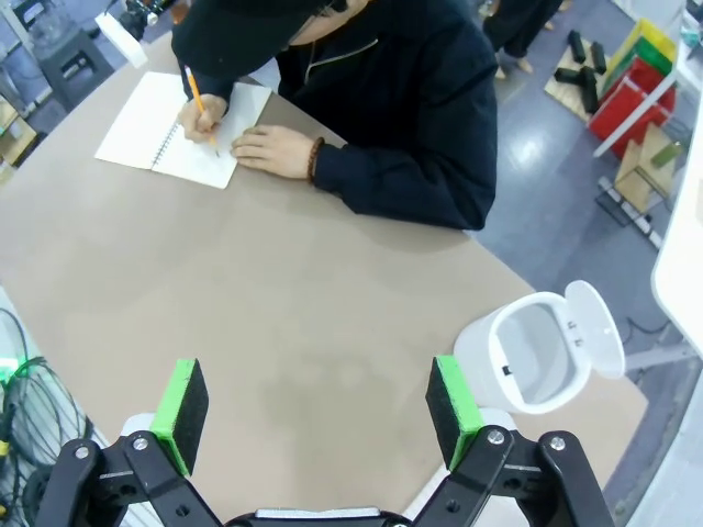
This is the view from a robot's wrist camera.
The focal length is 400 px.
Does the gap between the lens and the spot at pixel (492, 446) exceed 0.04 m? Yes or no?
yes

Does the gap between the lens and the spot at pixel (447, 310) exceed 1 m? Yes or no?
no

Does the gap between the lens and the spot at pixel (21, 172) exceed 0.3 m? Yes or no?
yes

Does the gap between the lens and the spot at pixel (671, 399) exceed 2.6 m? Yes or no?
no

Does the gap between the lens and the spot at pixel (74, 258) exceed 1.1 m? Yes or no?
no

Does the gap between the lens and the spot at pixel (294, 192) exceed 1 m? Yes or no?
no

